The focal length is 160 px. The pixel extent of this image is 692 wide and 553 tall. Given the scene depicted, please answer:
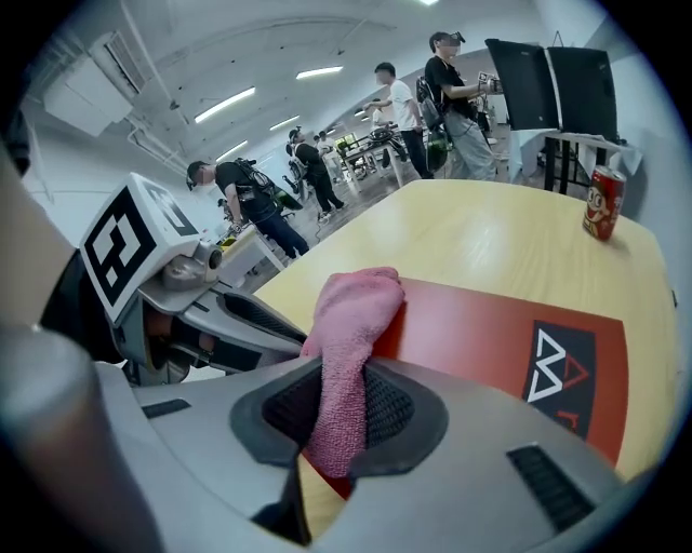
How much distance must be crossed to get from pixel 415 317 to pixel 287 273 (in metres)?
0.308

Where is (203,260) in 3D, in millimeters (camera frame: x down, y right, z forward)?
(-10, -116, 109)

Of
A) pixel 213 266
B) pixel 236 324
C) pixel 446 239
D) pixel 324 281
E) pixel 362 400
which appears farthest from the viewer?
pixel 324 281

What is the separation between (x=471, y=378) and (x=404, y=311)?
7.0cm

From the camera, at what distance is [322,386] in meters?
0.080

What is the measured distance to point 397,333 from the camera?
0.119 m

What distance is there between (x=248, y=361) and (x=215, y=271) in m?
0.088

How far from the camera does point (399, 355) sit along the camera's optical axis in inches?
4.16

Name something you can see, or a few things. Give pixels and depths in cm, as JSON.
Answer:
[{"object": "book", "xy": [487, 340], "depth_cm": 8.2}, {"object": "cloth", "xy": [353, 313], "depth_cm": 10.9}]

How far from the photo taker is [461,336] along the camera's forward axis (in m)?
0.094

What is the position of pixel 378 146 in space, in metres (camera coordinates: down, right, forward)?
(-1.966, 0.526, 2.134)

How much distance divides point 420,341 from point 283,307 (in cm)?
23.1

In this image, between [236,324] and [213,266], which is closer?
[236,324]

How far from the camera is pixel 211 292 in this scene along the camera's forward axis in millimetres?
115

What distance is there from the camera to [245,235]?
1.069m

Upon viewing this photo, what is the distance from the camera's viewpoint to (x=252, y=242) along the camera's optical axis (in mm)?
1112

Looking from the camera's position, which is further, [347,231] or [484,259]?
[347,231]

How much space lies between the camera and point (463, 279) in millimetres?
159
